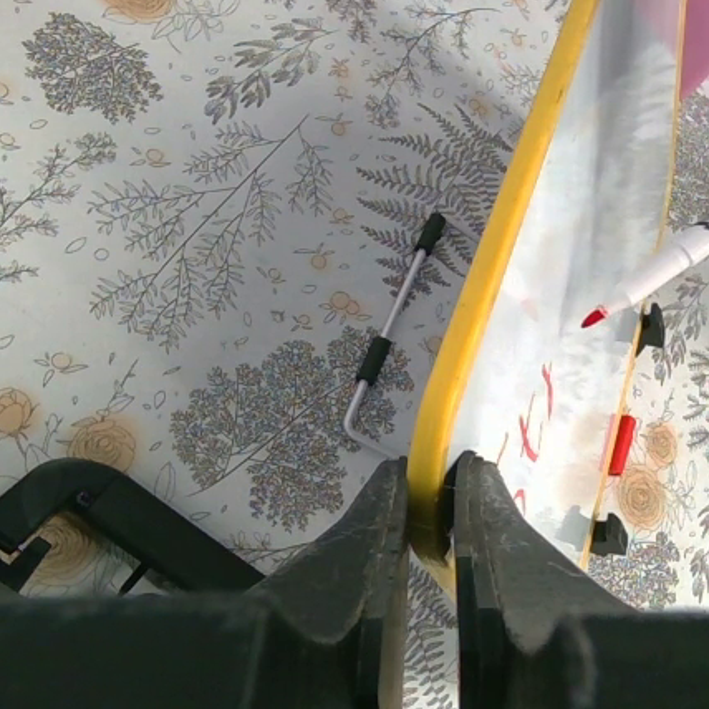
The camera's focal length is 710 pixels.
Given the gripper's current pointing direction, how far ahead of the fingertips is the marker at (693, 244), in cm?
about 8.1 cm
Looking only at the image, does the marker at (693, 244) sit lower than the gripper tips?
no
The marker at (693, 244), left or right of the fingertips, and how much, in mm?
right 71 mm
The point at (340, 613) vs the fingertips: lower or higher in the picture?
lower
